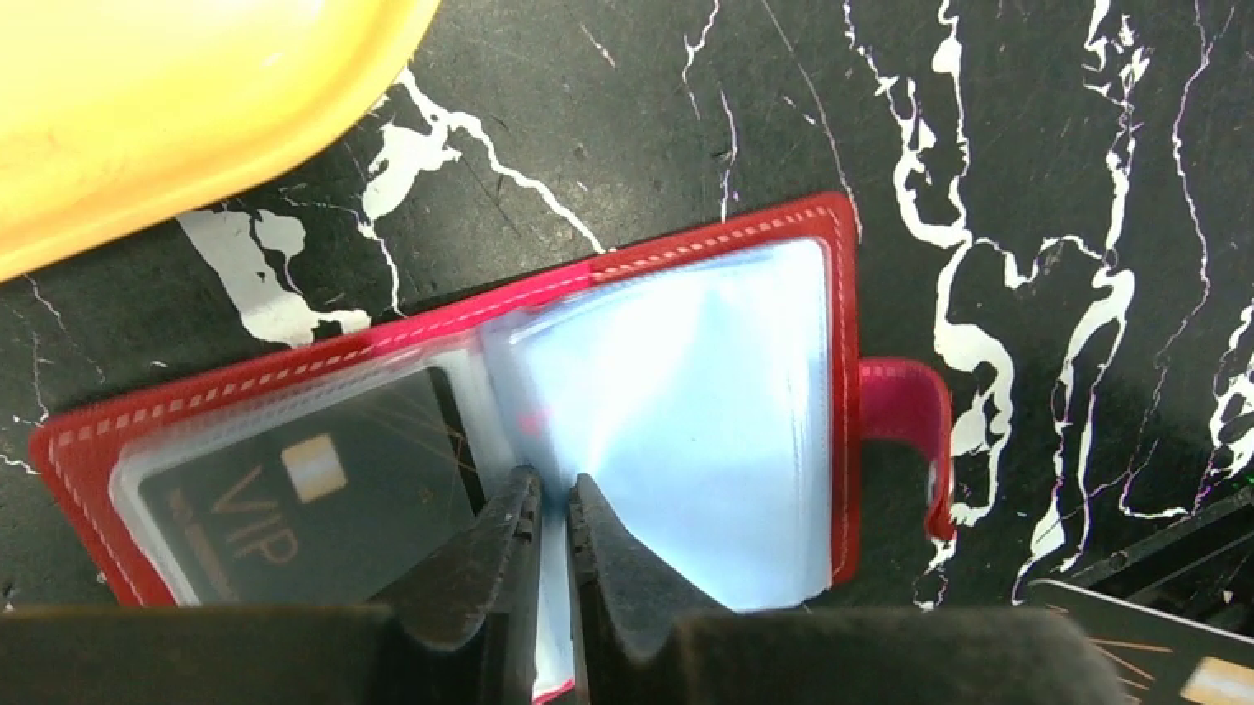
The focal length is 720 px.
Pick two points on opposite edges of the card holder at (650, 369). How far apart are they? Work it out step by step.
Actual span: about 18.3 cm
Edge pixels: (116, 594), (923, 366)
Apparent span = sqrt((923 - 116)^2 + (594 - 366)^2) = 839 px
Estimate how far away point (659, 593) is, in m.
0.083
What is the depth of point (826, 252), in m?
0.152
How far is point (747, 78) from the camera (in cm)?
13.3
